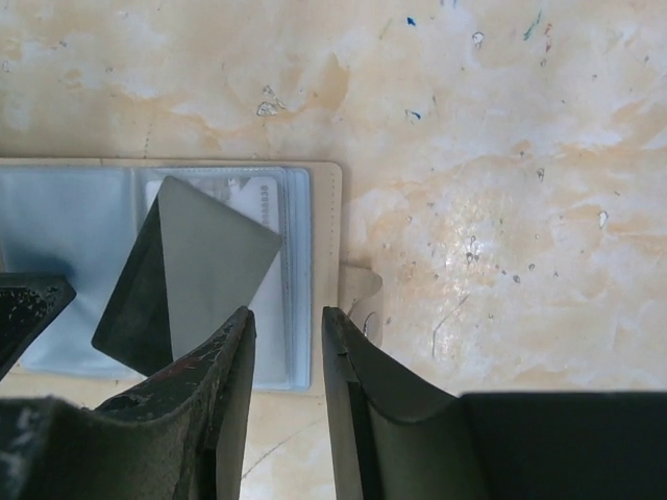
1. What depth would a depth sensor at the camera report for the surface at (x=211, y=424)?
About 79 millimeters
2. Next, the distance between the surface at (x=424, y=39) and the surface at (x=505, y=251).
About 89 millimeters
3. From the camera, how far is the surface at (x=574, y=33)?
About 171 millimeters
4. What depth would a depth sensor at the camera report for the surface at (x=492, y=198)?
About 184 millimeters
